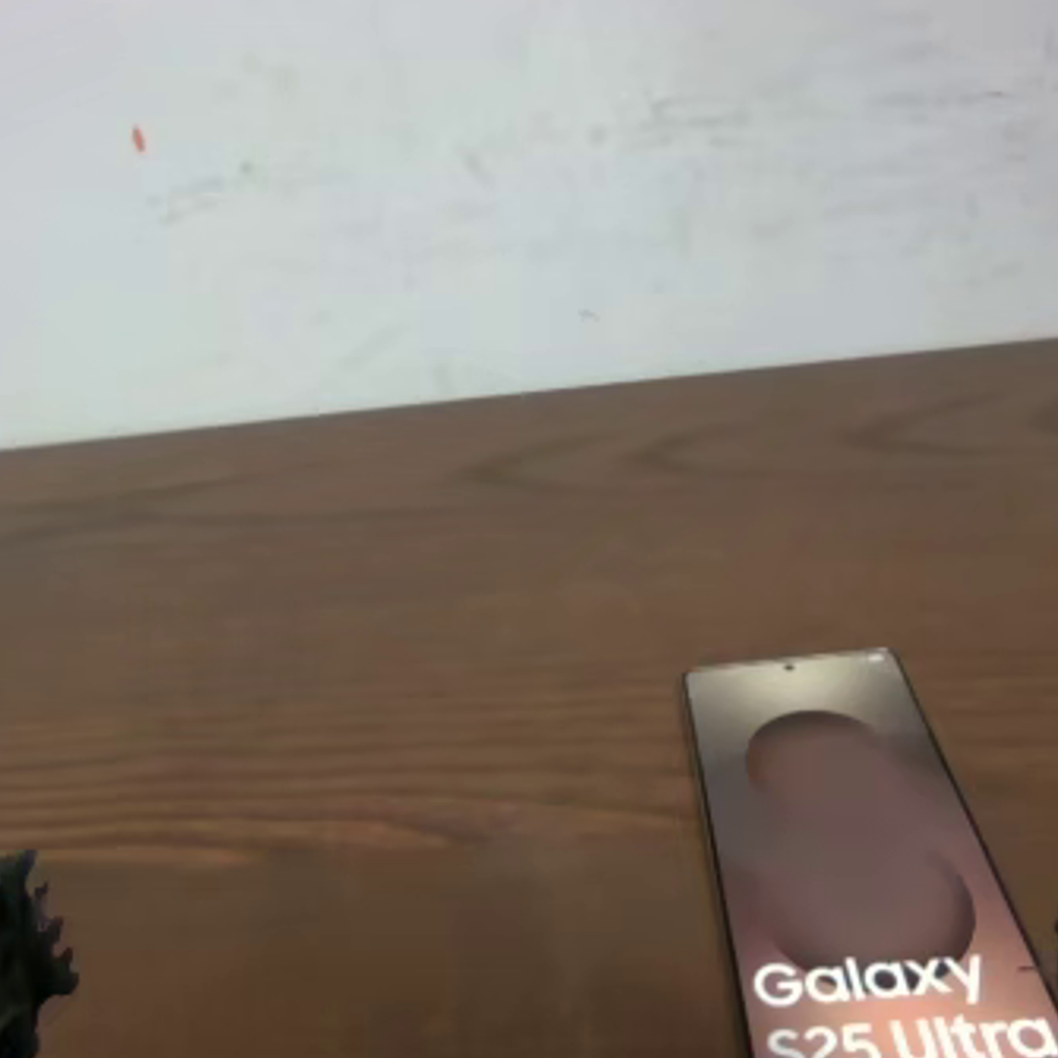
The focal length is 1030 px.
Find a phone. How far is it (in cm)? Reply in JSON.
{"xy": [895, 1002], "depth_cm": 25.3}
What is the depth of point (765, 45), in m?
0.53
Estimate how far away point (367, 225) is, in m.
0.57
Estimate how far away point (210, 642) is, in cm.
43.4
